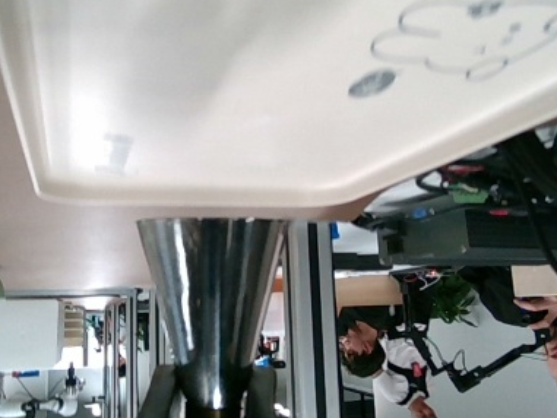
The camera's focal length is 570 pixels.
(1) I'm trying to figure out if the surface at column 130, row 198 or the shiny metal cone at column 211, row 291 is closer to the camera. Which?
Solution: the shiny metal cone at column 211, row 291
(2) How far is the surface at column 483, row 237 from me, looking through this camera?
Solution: 50.2 cm
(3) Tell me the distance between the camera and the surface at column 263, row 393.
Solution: 14.3 cm
